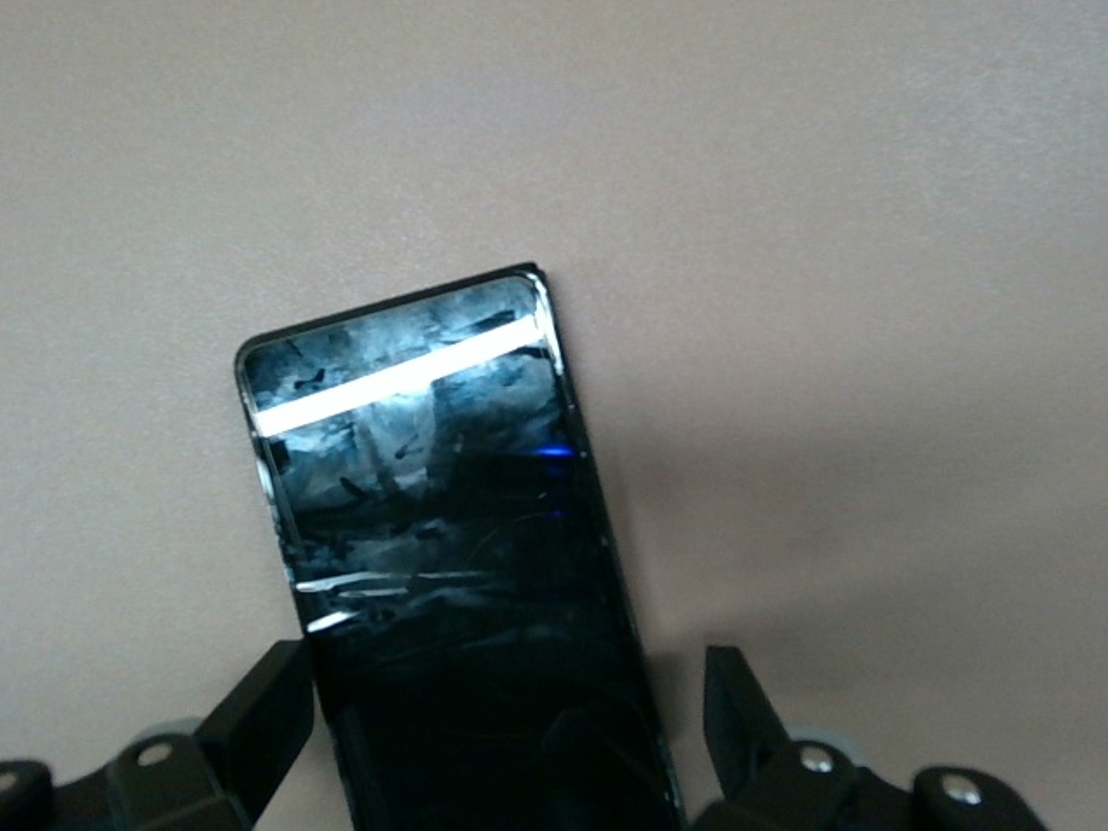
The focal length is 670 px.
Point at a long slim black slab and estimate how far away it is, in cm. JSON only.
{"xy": [450, 572], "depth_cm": 14.7}
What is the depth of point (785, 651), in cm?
15.7
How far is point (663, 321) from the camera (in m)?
0.156
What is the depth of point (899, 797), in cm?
10.2
